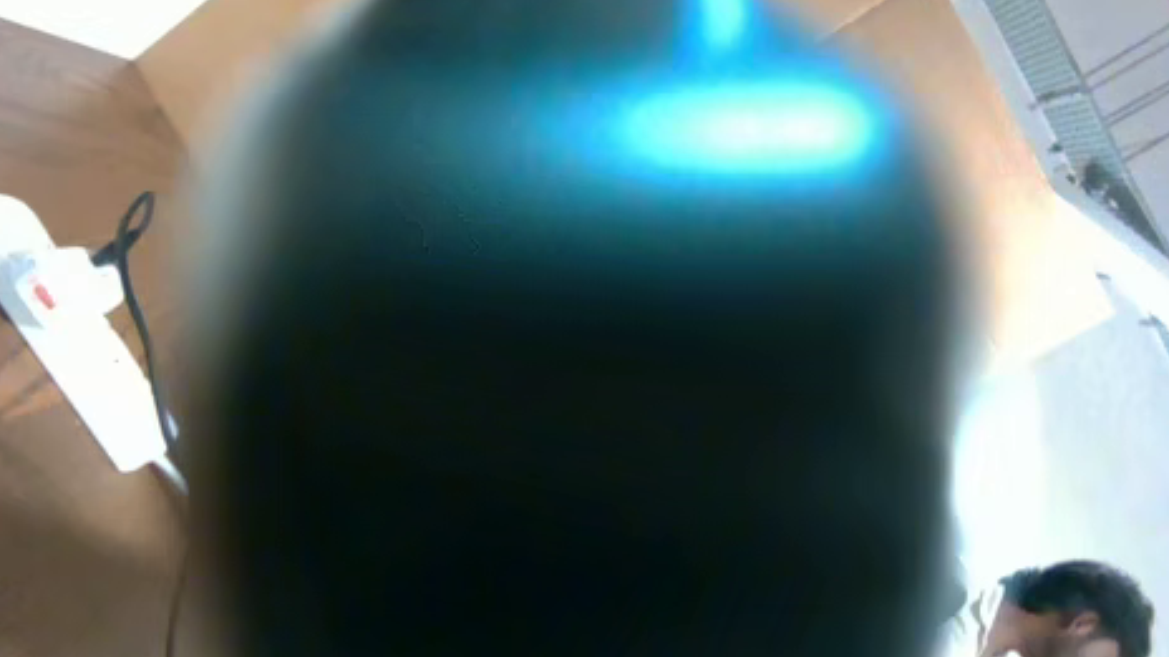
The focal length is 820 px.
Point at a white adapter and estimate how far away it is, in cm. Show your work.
Location: (54, 293)
Opposite edges: (34, 349), (120, 288)
Size in the image = sqrt((120 - 34)**2 + (349 - 288)**2) = 105 px
True size ~ 6.8 cm
Depth = focal length * true size / size in the image = 820 * 6.8 / 105 = 53.1 cm
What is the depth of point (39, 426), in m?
0.512
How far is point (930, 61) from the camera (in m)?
0.831
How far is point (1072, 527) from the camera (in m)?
3.365
